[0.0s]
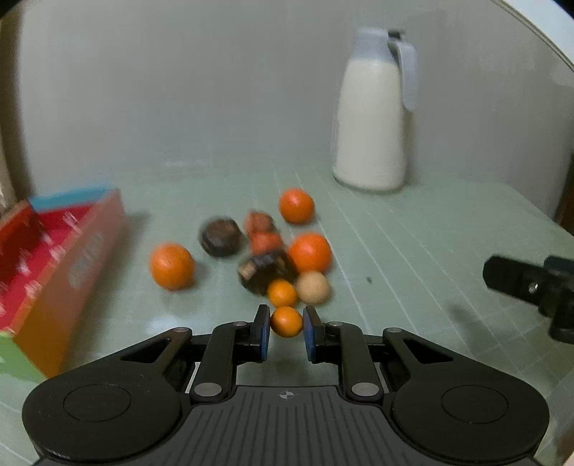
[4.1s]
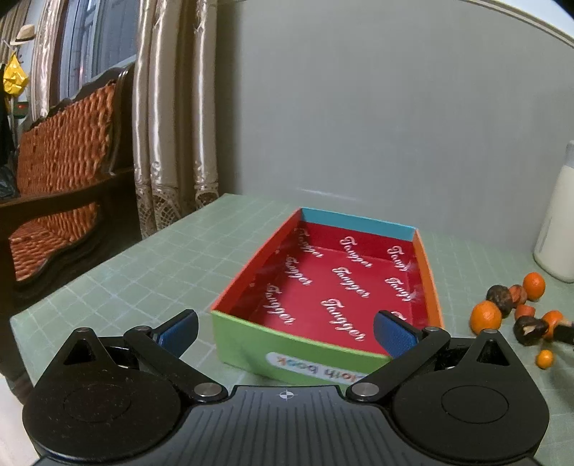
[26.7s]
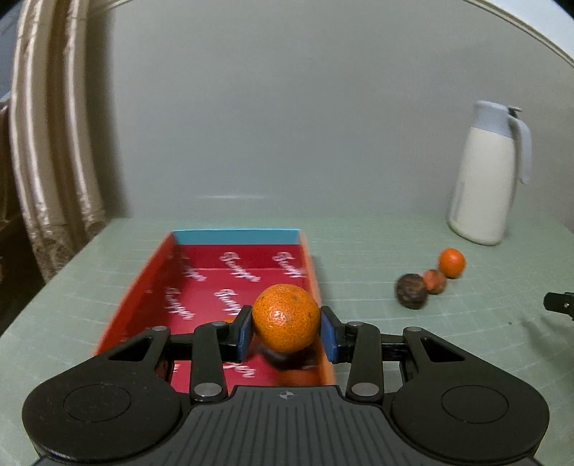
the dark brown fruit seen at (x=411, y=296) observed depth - 10.7 in
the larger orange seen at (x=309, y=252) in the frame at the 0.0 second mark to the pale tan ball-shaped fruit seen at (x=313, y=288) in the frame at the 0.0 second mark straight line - 1.3 in
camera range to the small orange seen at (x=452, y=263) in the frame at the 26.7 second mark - 12.2 in
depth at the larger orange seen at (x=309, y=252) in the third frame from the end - 8.3 in
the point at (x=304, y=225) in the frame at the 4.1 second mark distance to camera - 14.8 in
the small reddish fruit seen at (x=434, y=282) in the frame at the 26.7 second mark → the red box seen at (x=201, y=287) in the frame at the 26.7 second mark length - 11.2 in
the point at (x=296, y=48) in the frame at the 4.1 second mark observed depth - 18.5 in
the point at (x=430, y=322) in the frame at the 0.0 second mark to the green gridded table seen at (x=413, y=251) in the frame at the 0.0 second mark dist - 4.0 in
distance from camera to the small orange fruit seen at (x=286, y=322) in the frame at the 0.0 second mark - 5.3 in
